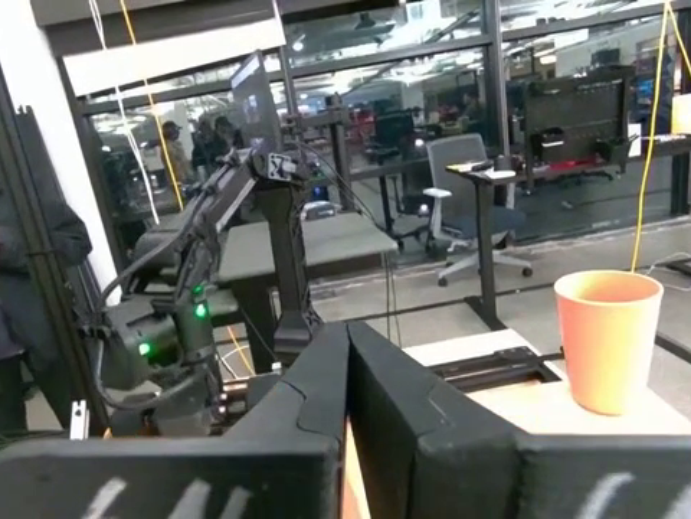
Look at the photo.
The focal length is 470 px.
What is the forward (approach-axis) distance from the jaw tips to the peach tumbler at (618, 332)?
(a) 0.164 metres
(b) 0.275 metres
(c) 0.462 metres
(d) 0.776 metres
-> (b) 0.275 metres
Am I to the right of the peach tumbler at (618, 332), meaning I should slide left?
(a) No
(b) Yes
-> (a) No
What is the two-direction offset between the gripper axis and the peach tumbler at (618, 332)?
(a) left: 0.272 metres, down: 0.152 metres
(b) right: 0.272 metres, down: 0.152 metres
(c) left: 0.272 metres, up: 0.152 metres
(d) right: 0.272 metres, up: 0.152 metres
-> (b) right: 0.272 metres, down: 0.152 metres
